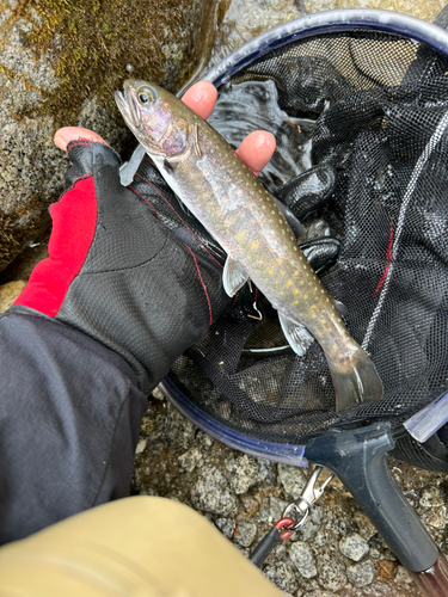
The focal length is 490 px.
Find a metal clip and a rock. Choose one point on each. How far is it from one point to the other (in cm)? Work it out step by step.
Metal clip: at (306, 499), depth ≈ 28.5 cm
Rock: at (213, 493), depth ≈ 36.5 cm
Difference across the image ≈ 6.2 cm
Depth difference = 36.5 - 28.5 = 8.0 cm
Straight-line distance = √(difference across the image² + depth difference²) = √(6.2² + 8.0²) = 10.1 cm
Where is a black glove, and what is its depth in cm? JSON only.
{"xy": [128, 264], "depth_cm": 29.4}
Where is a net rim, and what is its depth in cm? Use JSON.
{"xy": [231, 434], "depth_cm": 33.8}
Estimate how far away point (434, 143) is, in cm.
31.6
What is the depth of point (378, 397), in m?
0.317
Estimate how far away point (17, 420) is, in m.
0.237
